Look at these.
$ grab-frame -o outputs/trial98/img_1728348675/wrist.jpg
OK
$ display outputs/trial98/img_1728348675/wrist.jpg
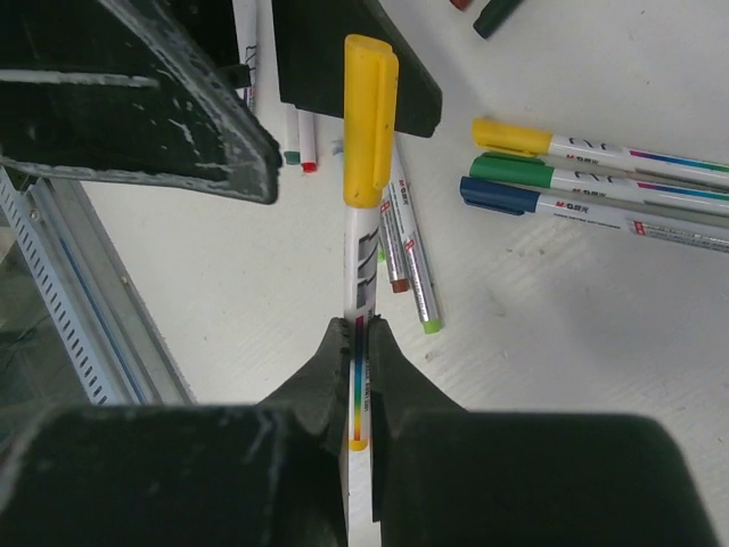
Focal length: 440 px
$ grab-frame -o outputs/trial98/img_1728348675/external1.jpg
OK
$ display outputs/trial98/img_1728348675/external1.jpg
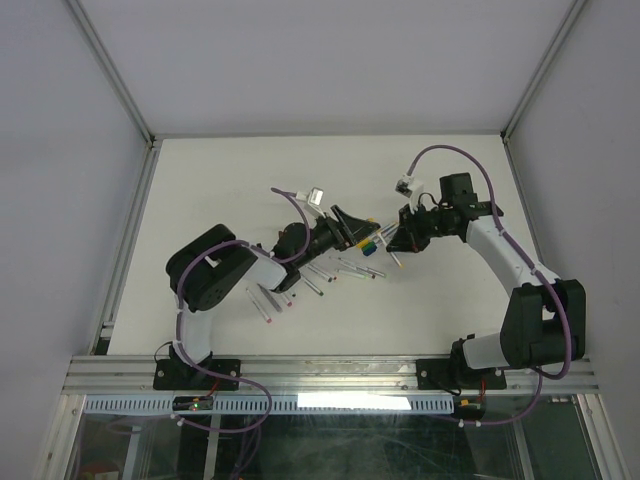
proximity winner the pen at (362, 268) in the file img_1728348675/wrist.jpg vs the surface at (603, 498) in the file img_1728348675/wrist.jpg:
surface at (603, 498) in the file img_1728348675/wrist.jpg
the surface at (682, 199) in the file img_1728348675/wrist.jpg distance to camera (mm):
197
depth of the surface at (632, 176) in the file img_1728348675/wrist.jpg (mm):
211
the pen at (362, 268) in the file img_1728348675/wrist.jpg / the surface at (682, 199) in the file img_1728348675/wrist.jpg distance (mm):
160
